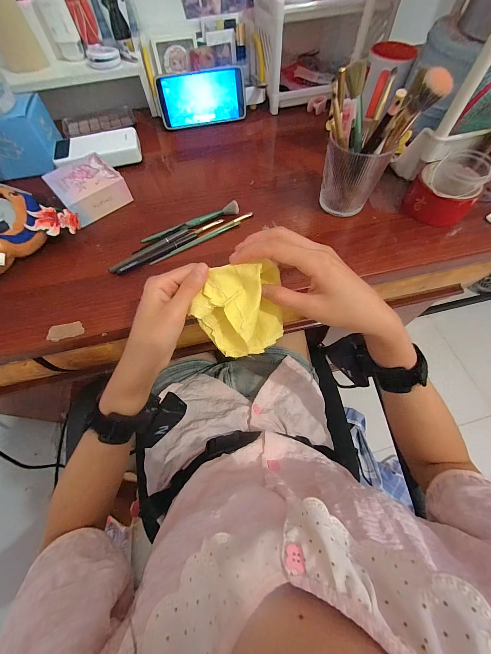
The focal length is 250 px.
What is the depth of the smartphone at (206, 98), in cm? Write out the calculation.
Edges: (159, 104), (244, 93)
Physical size across the view ≈ 16.7 cm
Apparent size = √((244 - 159)² + (104 - 93)²) = 86 px
Distance = focal length × physical size / apparent size = 250 × 16.7 / 86 = 48.5 cm
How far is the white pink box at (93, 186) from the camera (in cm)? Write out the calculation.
Edges: (63, 204), (117, 171)
Physical size across the view ≈ 10.3 cm
Apparent size = √((117 - 63)² + (204 - 171)²) = 63 px
Distance = focal length × physical size / apparent size = 250 × 10.3 / 63 = 40.9 cm
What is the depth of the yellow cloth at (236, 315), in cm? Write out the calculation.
Edges: (236, 264), (236, 358)
Physical size across the view ≈ 9.7 cm
Apparent size = 358 - 264 = 94 px
Distance = focal length × physical size / apparent size = 250 × 9.7 / 94 = 25.8 cm
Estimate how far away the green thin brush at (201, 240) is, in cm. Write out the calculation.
Edges: (150, 264), (253, 213)
Physical size across the view ≈ 17.5 cm
Apparent size = √((253 - 150)² + (264 - 213)²) = 115 px
Distance = focal length × physical size / apparent size = 250 × 17.5 / 115 = 38.0 cm
